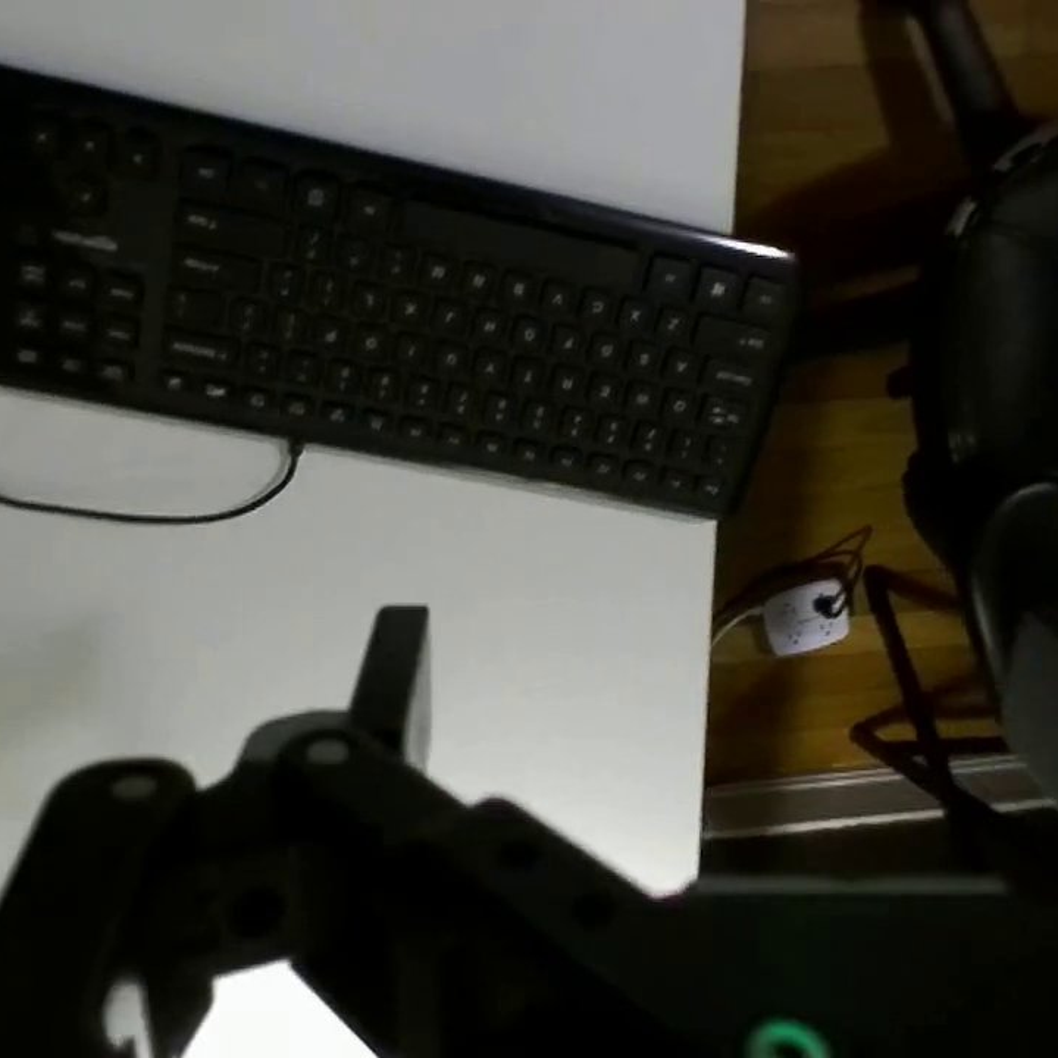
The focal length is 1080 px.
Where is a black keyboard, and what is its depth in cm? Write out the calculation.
Pixel: (60, 237)
Edges: (234, 426), (302, 137)
Size in the image = sqrt((302 - 234)**2 + (426 - 137)**2) = 297 px
True size ~ 13.6 cm
Depth = focal length * true size / size in the image = 1080 * 13.6 / 297 = 49.5 cm
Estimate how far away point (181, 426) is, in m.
0.529
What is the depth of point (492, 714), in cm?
61.5
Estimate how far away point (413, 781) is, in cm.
11.0
